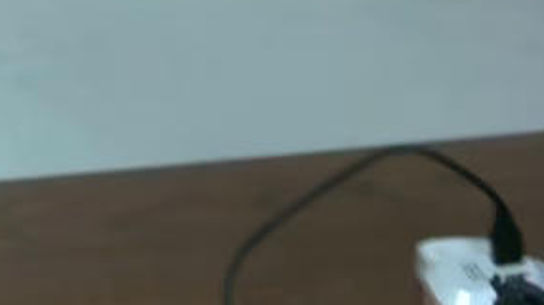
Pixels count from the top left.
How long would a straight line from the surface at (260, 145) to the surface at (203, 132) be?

60 mm

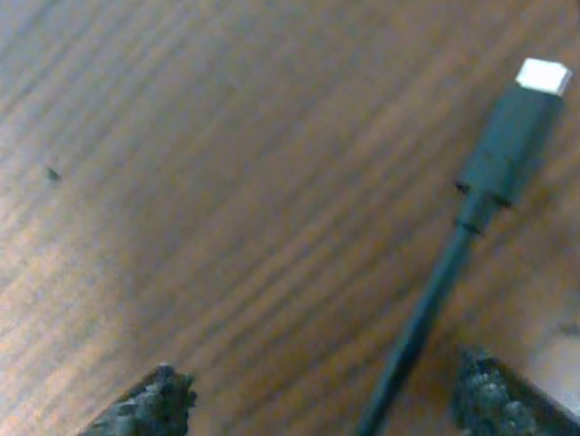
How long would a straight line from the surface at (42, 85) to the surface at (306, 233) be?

78 mm

